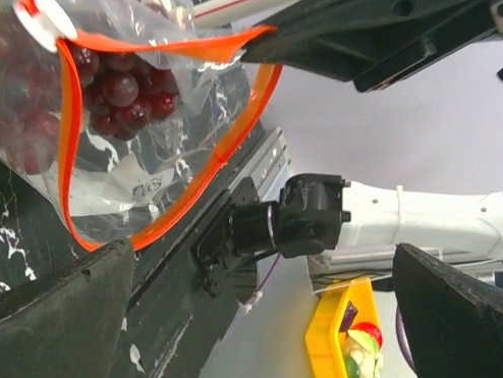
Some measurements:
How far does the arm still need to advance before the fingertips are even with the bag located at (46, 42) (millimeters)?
About 33 mm.
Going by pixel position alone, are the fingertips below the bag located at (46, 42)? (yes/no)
Yes.
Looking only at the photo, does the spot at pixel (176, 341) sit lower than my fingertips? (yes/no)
Yes.
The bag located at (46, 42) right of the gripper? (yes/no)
No.
